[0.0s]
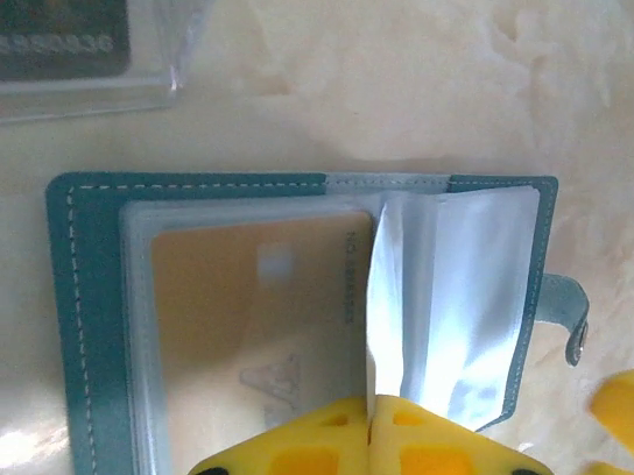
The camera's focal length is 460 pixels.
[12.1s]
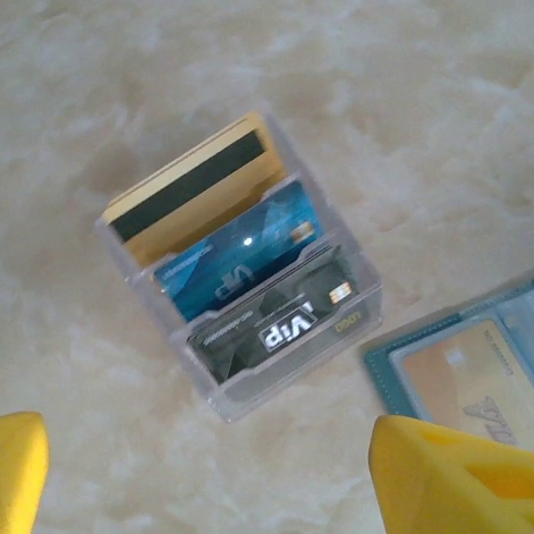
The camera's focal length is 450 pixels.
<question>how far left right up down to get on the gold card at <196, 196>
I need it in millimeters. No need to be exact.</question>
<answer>6 millimetres left, 9 millimetres up</answer>
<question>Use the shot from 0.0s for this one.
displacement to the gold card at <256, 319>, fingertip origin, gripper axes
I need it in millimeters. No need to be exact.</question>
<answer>27 millimetres left, 10 millimetres up, 22 millimetres forward</answer>
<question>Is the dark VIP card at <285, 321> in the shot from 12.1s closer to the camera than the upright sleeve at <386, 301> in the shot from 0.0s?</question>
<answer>No</answer>
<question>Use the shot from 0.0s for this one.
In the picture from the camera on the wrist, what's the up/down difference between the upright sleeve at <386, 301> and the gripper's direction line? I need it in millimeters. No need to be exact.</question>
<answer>5 millimetres up</answer>
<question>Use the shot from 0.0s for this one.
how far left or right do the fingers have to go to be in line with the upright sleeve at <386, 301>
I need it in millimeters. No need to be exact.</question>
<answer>5 millimetres right</answer>
